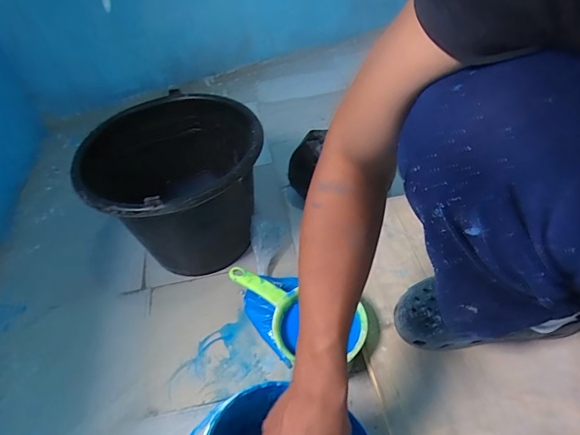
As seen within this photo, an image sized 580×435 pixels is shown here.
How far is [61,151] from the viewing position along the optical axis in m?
1.13

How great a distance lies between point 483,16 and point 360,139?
0.13 metres

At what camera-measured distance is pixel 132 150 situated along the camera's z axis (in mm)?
774

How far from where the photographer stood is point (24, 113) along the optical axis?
106.6cm

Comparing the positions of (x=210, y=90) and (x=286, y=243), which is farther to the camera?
(x=210, y=90)

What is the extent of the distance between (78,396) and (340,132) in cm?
62.7

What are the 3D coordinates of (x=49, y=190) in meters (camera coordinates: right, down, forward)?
(-0.642, -0.072, 1.011)

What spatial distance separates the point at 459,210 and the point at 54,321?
2.551ft

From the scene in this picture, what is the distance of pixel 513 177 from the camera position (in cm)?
22.4

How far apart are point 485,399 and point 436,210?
0.37m

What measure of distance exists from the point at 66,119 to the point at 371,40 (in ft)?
3.46

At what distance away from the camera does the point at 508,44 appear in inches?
8.66

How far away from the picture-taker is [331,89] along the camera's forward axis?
4.082ft

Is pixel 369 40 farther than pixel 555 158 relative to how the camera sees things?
Yes

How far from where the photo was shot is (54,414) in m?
0.62

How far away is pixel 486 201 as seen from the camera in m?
0.25

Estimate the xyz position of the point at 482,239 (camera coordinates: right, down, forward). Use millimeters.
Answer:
(144, 16, 282)

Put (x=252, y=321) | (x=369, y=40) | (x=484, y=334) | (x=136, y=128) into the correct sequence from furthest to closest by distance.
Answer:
1. (x=369, y=40)
2. (x=136, y=128)
3. (x=252, y=321)
4. (x=484, y=334)

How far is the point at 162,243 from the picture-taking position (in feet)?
2.23

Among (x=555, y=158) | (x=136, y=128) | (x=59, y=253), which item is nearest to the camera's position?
(x=555, y=158)

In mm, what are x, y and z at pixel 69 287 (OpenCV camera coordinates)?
(-463, 148, 794)

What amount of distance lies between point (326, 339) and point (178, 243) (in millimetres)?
397
